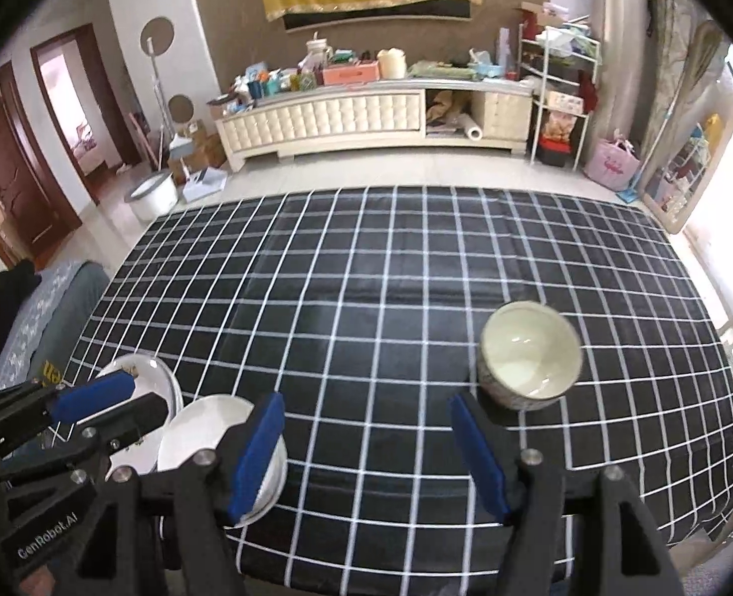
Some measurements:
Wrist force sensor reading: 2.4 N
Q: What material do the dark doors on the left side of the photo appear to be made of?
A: Dark brown wood
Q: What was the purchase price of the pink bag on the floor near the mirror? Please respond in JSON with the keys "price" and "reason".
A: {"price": null, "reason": "The purchase price cannot be determined from the photo."}
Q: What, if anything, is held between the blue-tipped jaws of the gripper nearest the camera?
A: Nothing appears to be held between the gripper's jaws, which are open.
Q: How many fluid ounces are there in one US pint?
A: There are 16 US fluid ounces in one US pint.
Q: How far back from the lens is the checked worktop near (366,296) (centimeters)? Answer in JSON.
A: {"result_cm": 36.3}
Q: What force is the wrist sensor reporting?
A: 2.4 N
